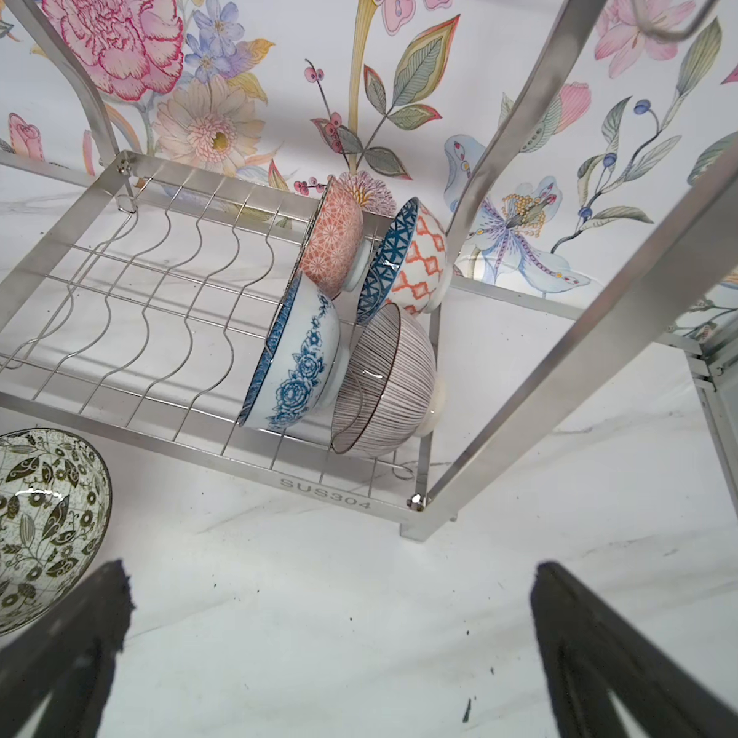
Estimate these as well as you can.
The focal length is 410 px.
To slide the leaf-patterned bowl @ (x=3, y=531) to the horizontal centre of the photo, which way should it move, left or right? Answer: right
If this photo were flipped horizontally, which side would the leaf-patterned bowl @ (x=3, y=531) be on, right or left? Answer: right
